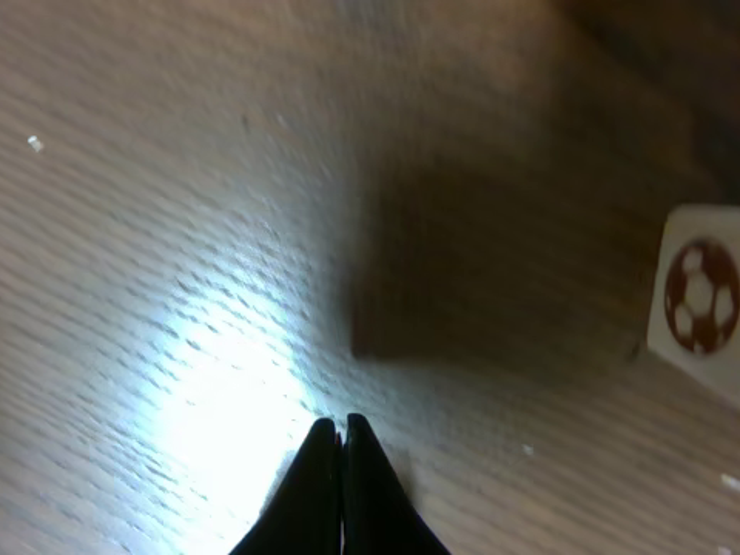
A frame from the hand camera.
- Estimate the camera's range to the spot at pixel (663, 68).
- I'd estimate 3.9 inches.
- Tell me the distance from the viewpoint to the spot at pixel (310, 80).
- 4.0 inches or so.
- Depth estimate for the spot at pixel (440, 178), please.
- Roughly 4.2 inches from the viewpoint.
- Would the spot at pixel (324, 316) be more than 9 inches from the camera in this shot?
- no
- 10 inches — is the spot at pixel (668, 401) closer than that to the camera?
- yes
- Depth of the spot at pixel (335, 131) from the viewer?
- It's about 4.1 inches away.
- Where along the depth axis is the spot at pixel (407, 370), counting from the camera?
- About 4.5 inches from the camera.
